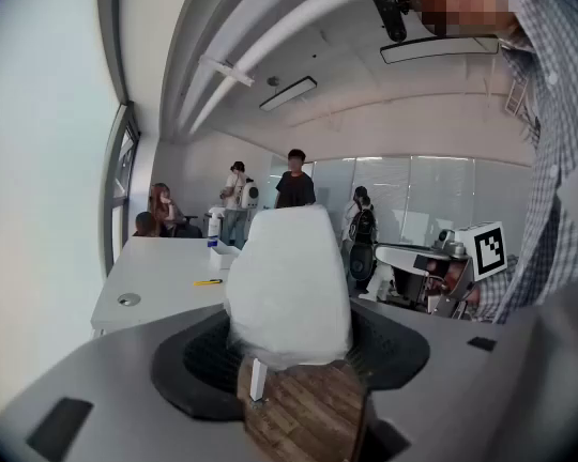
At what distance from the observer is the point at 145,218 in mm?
1270

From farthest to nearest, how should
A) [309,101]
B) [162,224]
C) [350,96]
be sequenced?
[309,101]
[350,96]
[162,224]

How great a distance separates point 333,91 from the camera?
244.4cm

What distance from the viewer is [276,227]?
3.67 inches

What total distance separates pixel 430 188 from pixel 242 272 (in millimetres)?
3086

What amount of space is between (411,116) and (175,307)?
3.806 metres

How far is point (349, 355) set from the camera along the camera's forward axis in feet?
0.240

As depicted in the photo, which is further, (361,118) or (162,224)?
(361,118)

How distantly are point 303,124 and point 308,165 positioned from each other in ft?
4.278

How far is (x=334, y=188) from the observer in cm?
338.3

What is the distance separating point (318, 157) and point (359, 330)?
13.469 feet

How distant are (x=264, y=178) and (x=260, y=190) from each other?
0.364 meters

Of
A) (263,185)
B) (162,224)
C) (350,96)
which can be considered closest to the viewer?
(162,224)

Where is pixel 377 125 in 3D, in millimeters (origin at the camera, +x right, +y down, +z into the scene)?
(1756, -2091, 2565)

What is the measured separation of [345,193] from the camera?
3187 mm

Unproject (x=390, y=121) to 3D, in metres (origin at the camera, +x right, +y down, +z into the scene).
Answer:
(1.939, -2.094, 2.366)

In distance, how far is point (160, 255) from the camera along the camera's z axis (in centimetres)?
67.4

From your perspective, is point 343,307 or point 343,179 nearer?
point 343,307

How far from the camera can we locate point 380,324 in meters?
0.059

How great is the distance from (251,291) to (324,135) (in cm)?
426.7

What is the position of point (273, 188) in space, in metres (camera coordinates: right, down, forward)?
(-0.432, -1.164, 4.313)

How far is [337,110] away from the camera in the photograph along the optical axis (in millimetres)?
3078
